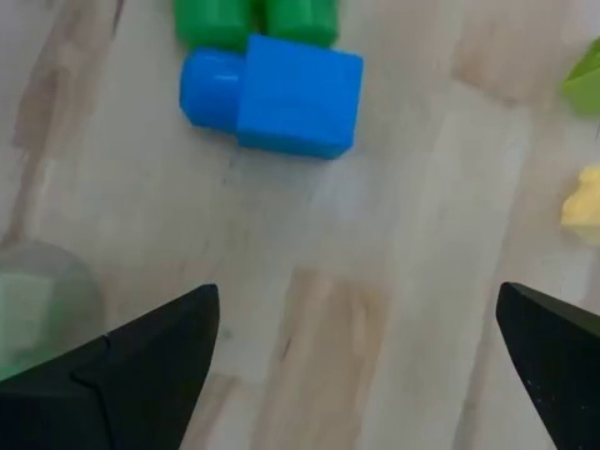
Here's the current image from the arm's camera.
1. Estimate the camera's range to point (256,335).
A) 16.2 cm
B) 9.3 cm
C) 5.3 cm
A
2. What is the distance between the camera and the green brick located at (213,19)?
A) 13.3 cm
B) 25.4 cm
A
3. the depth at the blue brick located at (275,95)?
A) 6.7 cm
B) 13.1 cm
B
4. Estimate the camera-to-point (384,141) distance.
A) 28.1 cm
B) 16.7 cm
B
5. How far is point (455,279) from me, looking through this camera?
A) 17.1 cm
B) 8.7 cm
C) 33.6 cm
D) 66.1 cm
A
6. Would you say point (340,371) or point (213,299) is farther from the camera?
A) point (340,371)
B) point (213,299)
A
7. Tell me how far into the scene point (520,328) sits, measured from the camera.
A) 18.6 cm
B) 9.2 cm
B
